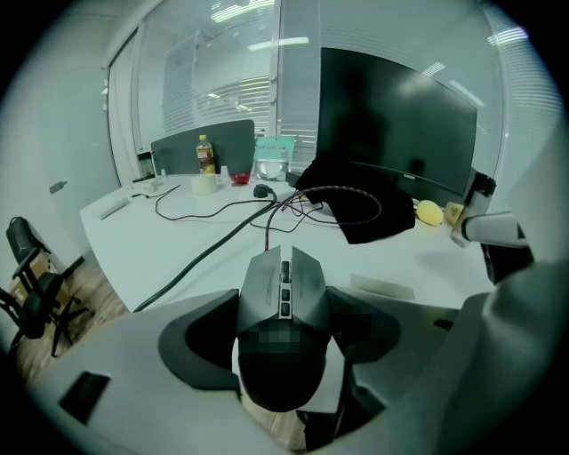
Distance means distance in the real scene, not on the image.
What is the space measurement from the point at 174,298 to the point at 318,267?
166 mm

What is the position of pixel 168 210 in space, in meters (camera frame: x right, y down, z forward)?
(-0.323, -0.042, 0.310)

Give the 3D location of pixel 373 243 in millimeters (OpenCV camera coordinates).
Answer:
(164, 34, 217)

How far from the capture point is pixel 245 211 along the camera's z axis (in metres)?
0.307

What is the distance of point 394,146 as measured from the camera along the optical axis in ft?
0.951

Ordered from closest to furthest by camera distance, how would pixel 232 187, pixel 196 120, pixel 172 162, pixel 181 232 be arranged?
pixel 181 232, pixel 232 187, pixel 196 120, pixel 172 162

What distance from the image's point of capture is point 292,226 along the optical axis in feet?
0.845

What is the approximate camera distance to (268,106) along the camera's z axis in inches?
17.03

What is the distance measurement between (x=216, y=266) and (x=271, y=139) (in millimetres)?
519

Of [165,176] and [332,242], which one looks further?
[165,176]

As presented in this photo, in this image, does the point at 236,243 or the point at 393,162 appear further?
the point at 393,162

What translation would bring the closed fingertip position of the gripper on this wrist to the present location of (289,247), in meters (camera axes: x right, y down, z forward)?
(0.001, -0.018, 0.097)

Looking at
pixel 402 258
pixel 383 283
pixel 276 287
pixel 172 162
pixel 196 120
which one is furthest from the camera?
pixel 172 162

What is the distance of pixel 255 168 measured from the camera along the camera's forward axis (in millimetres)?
516

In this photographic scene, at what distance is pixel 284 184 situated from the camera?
1.545 feet

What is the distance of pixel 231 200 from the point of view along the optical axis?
364 millimetres

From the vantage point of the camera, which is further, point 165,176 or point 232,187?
point 165,176

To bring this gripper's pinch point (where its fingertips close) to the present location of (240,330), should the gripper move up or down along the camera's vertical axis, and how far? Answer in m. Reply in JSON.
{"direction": "down", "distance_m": 0.019}

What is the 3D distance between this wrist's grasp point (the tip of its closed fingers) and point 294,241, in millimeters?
114

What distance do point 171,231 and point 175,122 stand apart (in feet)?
2.717

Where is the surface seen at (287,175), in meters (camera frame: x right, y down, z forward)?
(0.012, -0.143, 0.374)

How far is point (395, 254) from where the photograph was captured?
192 mm

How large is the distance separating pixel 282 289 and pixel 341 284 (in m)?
0.094

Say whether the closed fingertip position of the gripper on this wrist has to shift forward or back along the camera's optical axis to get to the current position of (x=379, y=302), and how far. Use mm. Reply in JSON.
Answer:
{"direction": "back", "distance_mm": 50}

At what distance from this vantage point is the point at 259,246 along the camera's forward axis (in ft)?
0.678

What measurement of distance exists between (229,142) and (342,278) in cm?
63.8

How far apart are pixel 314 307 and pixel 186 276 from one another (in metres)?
0.163
